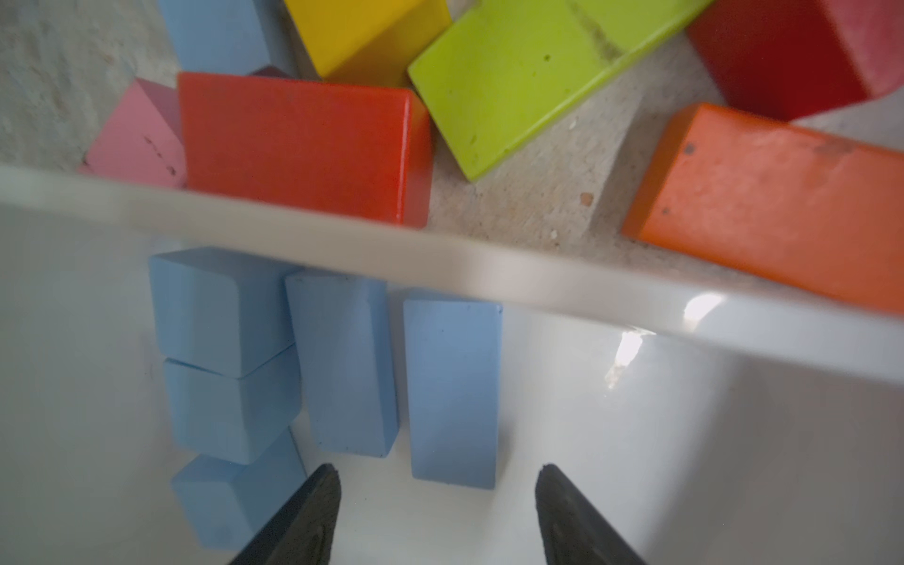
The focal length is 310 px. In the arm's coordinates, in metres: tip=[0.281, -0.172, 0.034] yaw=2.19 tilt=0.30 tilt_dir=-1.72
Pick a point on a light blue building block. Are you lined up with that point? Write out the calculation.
Light blue building block: at (230, 497)
Going straight down, the gripper lands at: (442, 463)
Offset right in the picture ≈ -0.068 m
Offset up in the picture ≈ -0.013 m
Picture right, in the arm's axes = (cos(yaw), sin(yaw)) = (cos(2.19), sin(2.19)) = (-0.580, 0.814)
Picture up, in the arm's axes = (-sin(yaw), cos(yaw)) = (-0.814, -0.580)
Move = offset right · picture right + offset up · picture up = -0.068 · (-0.580, 0.814) + (-0.013) · (-0.814, -0.580) = (0.050, -0.048) m
Target = tip + move = (0.281, -0.172) + (0.050, -0.048) = (0.331, -0.220) m
Distance to move = √(0.050² + (-0.048)²) = 0.069 m
Lined up (within 0.02 m)? 0.069 ≥ 0.02, so no
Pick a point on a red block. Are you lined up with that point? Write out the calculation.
Red block: at (312, 146)
Going straight down, the gripper lands at: (442, 463)
Offset right in the picture ≈ -0.029 m
Offset up in the picture ≈ 0.086 m
Picture right, in the arm's axes = (cos(yaw), sin(yaw)) = (cos(2.19), sin(2.19)) = (-0.580, 0.814)
Picture up, in the arm's axes = (-sin(yaw), cos(yaw)) = (-0.814, -0.580)
Move = offset right · picture right + offset up · picture up = -0.029 · (-0.580, 0.814) + 0.086 · (-0.814, -0.580) = (-0.053, -0.073) m
Target = tip + move = (0.281, -0.172) + (-0.053, -0.073) = (0.228, -0.245) m
Distance to move = √((-0.053)² + (-0.073)²) = 0.090 m
Lined up (within 0.02 m)? 0.090 ≥ 0.02, so no
